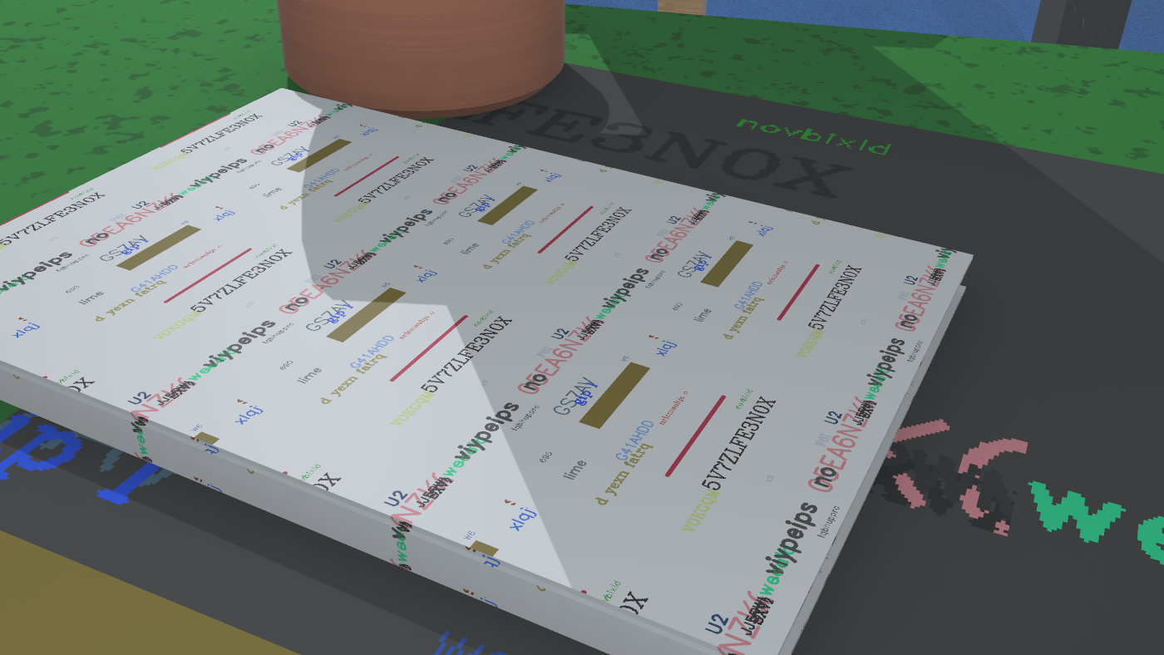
Point x=492, y=307 and point x=209, y=502: distance, in centimeters? Format: JSON
Answer: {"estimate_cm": 6.6}
how far is point x=420, y=142 from point x=27, y=249 in real life
Answer in centimeters. Format: JSON
Answer: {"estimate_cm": 9.6}
Where along the depth axis is point x=492, y=307, counting from the camera, in centimeters? Format: JSON
Answer: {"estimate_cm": 22.9}
